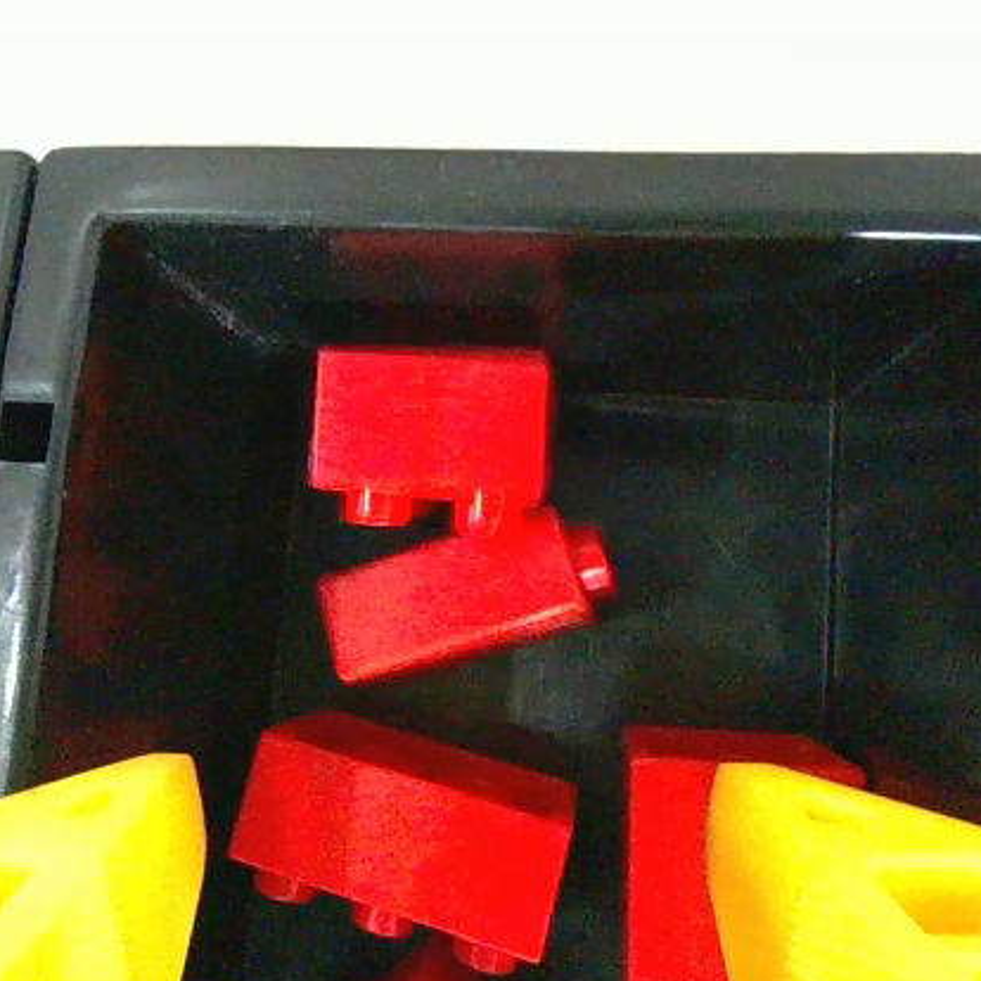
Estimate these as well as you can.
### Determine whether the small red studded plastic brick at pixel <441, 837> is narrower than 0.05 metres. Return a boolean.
true

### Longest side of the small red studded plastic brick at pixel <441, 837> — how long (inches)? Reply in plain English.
The estimated length of the small red studded plastic brick at pixel <441, 837> is 1.9 inches.

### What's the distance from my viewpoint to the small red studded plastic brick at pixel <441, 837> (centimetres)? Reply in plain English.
The estimated depth of the small red studded plastic brick at pixel <441, 837> from the camera is 13.4 centimetres.

